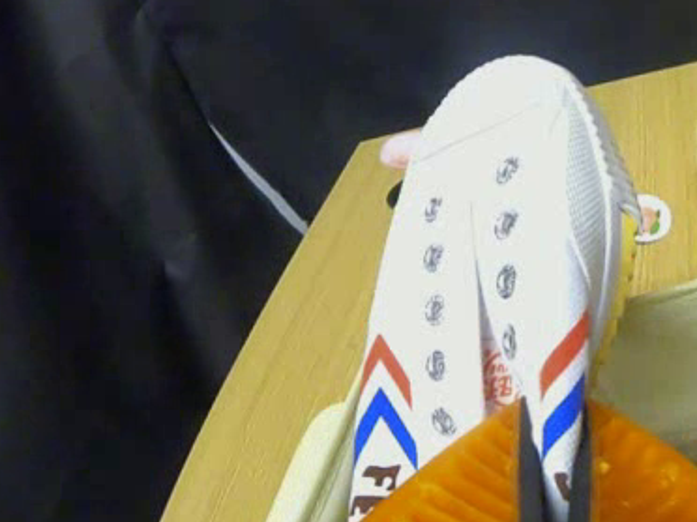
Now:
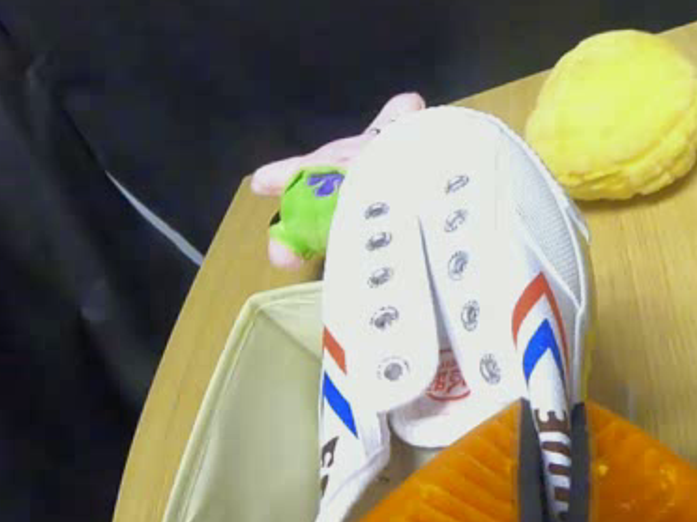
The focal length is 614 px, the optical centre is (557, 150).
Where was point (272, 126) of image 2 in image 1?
[396, 91]
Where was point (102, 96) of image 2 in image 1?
[213, 49]
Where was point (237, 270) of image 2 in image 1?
[347, 244]
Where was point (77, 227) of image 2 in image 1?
[171, 181]
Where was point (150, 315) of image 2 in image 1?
[239, 275]
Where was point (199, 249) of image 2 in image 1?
[303, 215]
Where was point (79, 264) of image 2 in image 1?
[168, 220]
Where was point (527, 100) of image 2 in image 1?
[694, 92]
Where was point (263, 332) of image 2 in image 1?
hidden
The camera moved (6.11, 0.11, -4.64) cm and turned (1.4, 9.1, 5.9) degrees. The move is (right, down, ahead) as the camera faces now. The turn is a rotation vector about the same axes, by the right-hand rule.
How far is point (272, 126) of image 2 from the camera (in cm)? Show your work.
In image 1: (396, 91)
Lens distortion: too large to triangulate
Depth ≈ 89.4 cm
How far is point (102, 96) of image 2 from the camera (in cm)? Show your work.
In image 1: (213, 49)
Lens distortion: too large to triangulate
Depth ≈ 81.9 cm
